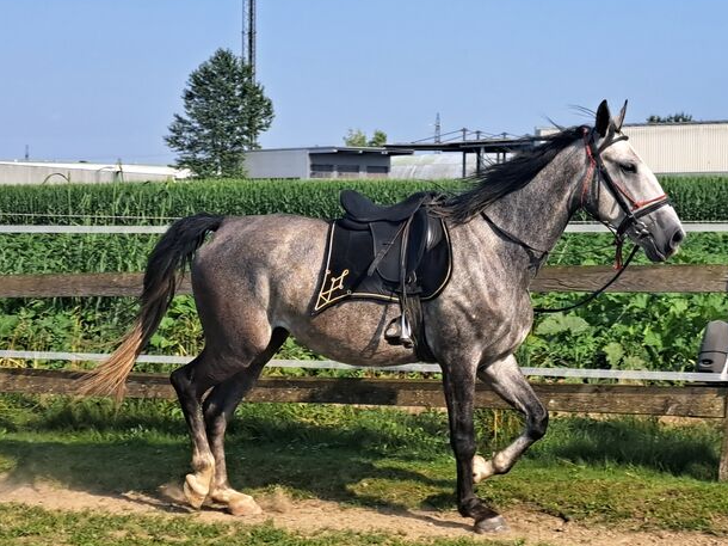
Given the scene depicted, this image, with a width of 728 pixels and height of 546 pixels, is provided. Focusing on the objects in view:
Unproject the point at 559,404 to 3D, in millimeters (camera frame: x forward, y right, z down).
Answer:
(6762, 1368, 921)

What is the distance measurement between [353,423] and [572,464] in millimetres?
1860

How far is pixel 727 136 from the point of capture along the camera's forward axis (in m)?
49.5

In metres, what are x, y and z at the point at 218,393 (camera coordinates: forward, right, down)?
(6.37, -0.96, 0.80)

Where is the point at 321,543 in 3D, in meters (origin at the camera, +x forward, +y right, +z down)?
(5.33, -0.23, 1.49)

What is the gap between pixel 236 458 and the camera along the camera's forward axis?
714cm

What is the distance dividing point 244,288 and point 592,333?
12.5ft

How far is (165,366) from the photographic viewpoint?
8.74 metres

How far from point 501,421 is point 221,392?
7.19ft

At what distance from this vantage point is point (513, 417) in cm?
724

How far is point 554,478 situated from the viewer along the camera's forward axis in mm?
6492

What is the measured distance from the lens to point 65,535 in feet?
18.2

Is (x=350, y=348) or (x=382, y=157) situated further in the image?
(x=382, y=157)

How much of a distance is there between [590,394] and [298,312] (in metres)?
2.20

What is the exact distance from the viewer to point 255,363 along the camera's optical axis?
640 cm

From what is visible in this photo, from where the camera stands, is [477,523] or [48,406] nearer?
[477,523]

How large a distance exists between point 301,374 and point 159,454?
1.67 meters

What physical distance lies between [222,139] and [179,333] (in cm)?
5037

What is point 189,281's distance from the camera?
7.64 metres

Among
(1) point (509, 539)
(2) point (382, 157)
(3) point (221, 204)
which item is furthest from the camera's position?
(2) point (382, 157)

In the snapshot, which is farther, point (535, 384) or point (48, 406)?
point (48, 406)

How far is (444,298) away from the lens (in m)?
5.62

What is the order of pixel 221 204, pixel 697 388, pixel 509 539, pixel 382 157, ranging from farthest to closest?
pixel 382 157 > pixel 221 204 > pixel 697 388 > pixel 509 539
